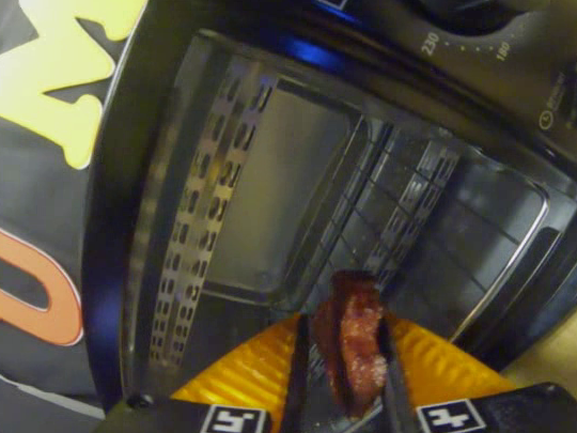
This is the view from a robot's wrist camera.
How far does point (82, 141) sit from point (410, 375) in millimetres?
528 mm
How far does point (187, 410) sit from point (289, 370) in millimetres?
36 mm
How far does point (45, 139) sit from point (237, 369) in millimetres?
536 mm
Which lies at the greater depth: point (431, 345) or point (187, 410)?
point (431, 345)
More than 340 mm between the camera and point (82, 141)?
yes
